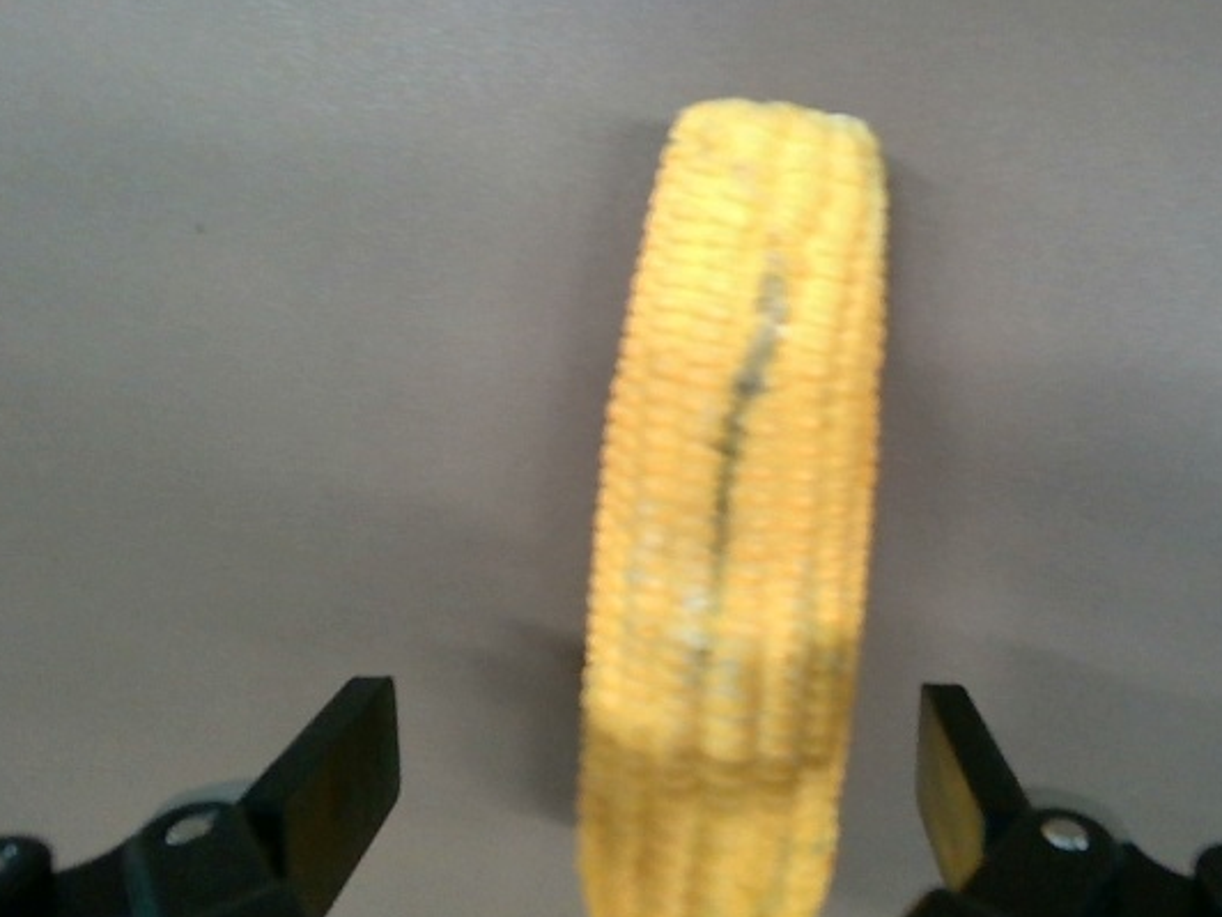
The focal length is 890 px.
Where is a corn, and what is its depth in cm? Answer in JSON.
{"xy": [743, 412], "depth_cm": 13.4}
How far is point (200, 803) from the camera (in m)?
0.20
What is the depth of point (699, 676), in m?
0.14
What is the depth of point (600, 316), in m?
0.18
